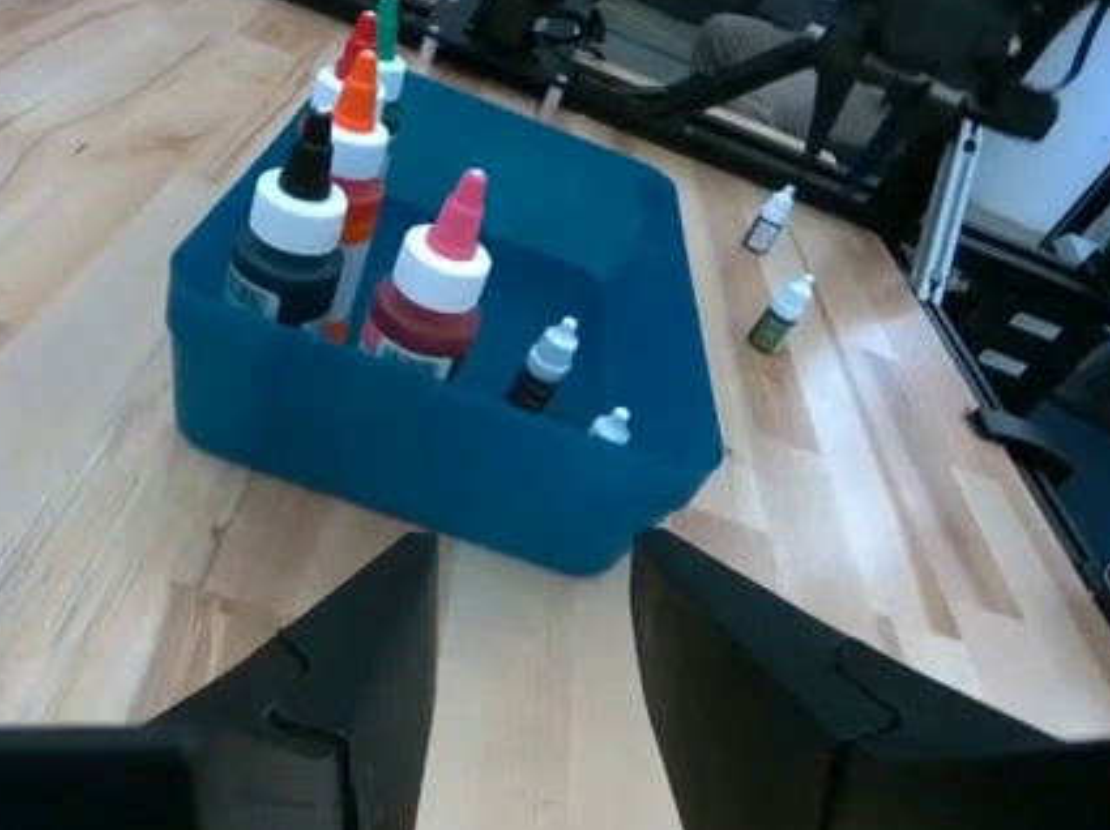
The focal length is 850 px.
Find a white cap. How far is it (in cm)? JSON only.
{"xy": [293, 223], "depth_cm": 24.8}
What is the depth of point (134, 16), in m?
0.554
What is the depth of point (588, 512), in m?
0.288
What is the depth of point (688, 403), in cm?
31.4
